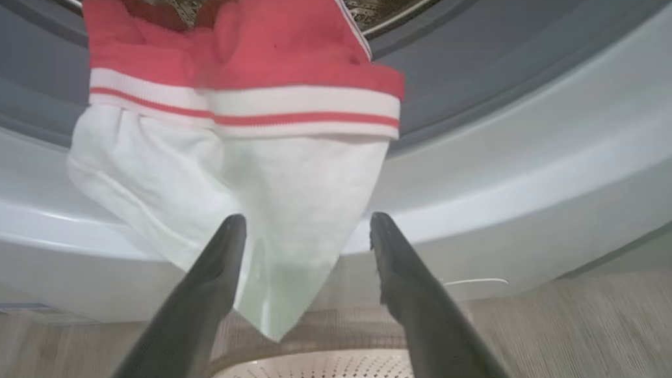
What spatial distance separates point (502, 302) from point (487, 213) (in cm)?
33.9

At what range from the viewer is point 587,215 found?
0.219m

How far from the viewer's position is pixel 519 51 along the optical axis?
12.5 cm

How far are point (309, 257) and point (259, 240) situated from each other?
0.026 meters

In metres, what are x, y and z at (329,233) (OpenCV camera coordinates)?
(-0.003, 0.021, 0.148)

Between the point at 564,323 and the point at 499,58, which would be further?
the point at 564,323

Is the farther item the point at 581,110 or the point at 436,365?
the point at 581,110

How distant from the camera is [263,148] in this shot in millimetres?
125

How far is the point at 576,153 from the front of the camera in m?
0.177

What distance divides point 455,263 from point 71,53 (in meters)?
0.305

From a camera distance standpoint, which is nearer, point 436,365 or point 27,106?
point 436,365

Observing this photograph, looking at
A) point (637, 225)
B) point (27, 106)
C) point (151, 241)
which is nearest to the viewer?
point (27, 106)

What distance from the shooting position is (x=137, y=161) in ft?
0.460

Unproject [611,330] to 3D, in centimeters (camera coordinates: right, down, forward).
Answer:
(40.0, 20.5, 47.1)

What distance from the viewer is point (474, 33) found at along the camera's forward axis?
0.467 feet

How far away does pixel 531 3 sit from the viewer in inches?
4.94

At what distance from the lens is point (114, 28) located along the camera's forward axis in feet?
0.484

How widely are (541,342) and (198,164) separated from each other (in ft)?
1.690

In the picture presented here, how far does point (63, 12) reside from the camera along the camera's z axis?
0.525ft

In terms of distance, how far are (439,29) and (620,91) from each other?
0.087 m

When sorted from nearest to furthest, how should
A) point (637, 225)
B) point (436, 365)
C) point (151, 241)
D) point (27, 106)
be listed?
1. point (436, 365)
2. point (27, 106)
3. point (151, 241)
4. point (637, 225)

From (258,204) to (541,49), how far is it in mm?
131

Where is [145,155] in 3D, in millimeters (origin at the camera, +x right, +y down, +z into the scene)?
(-87, -15, 140)
